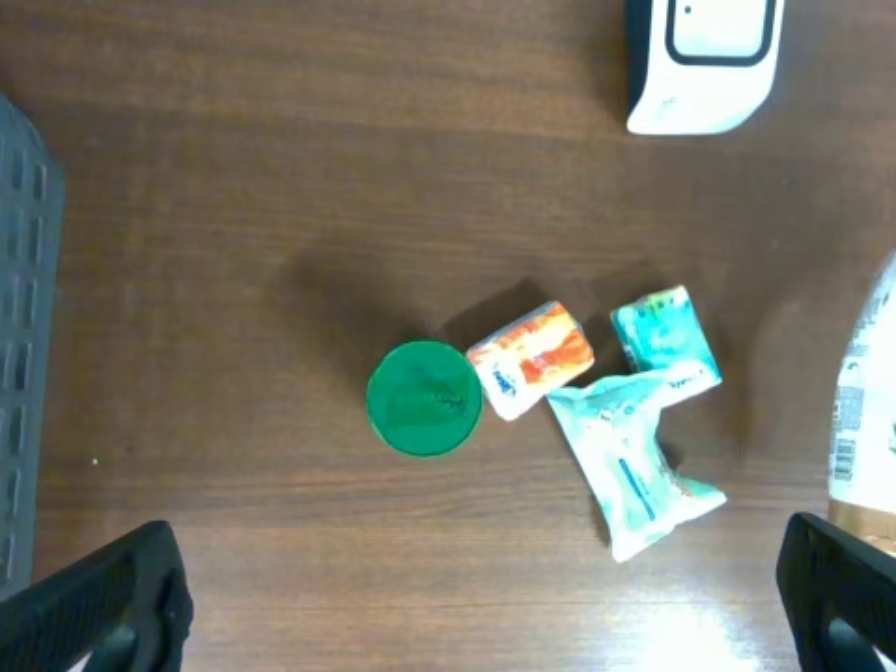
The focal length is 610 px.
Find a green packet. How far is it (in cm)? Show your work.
Pixel: (609, 411)
Endpoints: (606, 377), (670, 530)
Size in pixels = √((670 - 606)² + (530 - 377)²) = 166 px
Actual size ≈ 11.0 cm
Distance from the camera = focal length × actual size / size in pixels = 610 × 11.0 / 166 = 40.4 cm
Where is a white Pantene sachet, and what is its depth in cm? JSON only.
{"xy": [887, 419], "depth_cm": 36.6}
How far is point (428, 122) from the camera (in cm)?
43.2
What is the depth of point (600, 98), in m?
0.450
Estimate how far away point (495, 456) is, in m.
0.429
